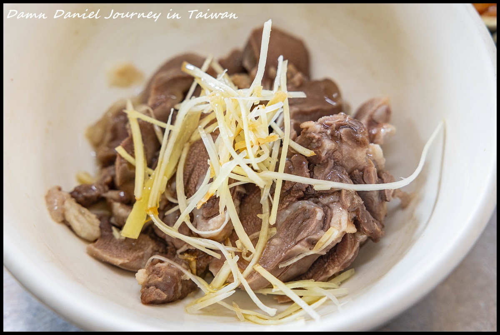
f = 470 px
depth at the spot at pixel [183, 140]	15.4 cm
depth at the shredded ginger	13.4 cm
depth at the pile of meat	13.9 cm
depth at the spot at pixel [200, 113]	15.3 cm
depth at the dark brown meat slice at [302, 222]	13.4 cm
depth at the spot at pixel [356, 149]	13.7 cm
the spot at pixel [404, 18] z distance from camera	17.0 cm
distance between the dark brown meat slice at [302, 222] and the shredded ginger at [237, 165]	2.5 cm
